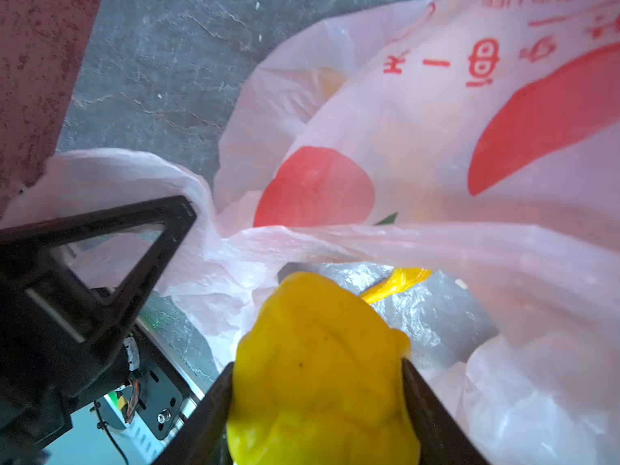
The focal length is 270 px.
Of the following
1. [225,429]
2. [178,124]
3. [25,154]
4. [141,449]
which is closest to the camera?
[225,429]

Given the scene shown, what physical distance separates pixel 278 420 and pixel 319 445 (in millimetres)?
12

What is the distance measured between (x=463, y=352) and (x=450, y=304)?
0.03m

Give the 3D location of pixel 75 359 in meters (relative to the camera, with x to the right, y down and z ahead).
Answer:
(-0.095, 0.048, 0.114)

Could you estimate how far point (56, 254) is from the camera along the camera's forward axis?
120 mm

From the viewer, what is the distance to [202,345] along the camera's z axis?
0.970ft

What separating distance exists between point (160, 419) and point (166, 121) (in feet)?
1.01

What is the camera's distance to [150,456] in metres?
0.33

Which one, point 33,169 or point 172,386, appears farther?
point 33,169

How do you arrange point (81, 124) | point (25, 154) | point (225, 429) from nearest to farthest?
point (225, 429), point (81, 124), point (25, 154)

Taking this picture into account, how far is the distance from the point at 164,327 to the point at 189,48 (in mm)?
289

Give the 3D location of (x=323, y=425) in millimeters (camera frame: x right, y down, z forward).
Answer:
(4, 46, 72)

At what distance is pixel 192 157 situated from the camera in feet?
0.96

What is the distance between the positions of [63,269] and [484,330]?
0.24 m

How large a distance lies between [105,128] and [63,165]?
0.965 feet

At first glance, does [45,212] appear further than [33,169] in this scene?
No

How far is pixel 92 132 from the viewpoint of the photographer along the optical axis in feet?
1.17

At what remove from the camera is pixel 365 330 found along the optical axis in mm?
89

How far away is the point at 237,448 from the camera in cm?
7.6

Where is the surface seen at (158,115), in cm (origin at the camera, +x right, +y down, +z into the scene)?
(-17.2, -12.5, 31.1)

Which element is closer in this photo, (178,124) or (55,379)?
(55,379)

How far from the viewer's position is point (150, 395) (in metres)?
0.32

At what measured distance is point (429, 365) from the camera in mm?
208
